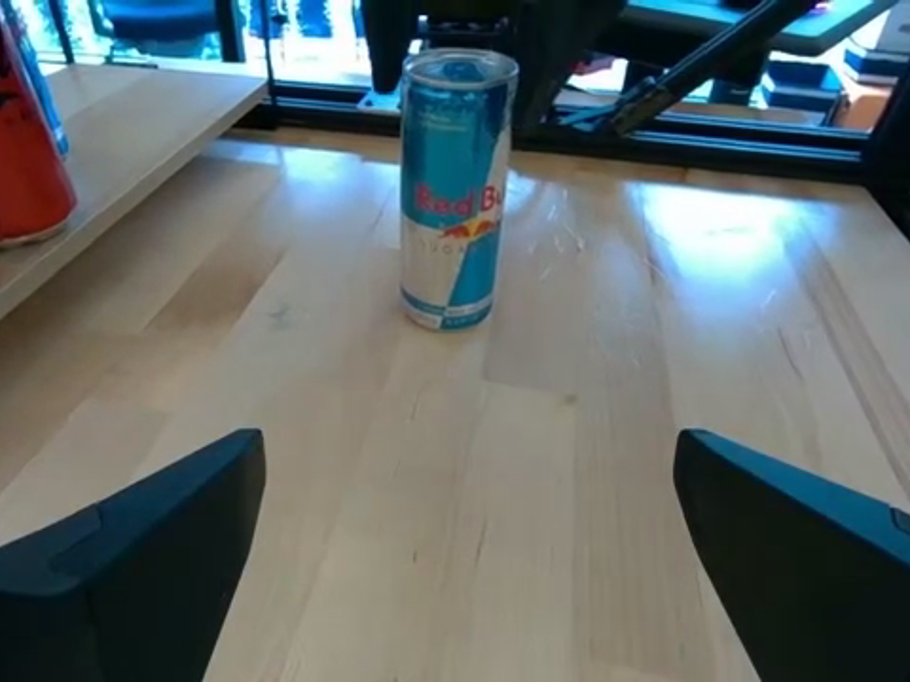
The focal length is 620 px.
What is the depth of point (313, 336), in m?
0.34
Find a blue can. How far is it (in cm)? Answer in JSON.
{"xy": [457, 190], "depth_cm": 28.0}
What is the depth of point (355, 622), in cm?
21.6
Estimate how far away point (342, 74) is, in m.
0.61
